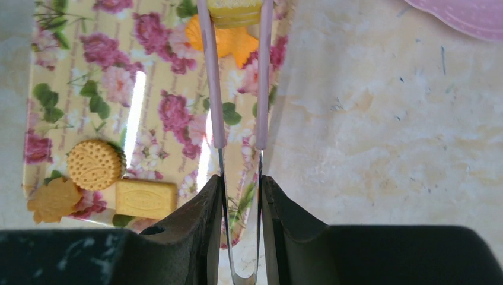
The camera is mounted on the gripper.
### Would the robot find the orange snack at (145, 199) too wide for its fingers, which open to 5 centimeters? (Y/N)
N

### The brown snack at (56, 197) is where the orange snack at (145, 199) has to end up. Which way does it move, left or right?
left

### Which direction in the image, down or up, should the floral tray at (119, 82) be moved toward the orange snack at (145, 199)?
down

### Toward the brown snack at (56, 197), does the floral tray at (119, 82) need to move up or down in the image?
down

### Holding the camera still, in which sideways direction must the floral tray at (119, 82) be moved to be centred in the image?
right

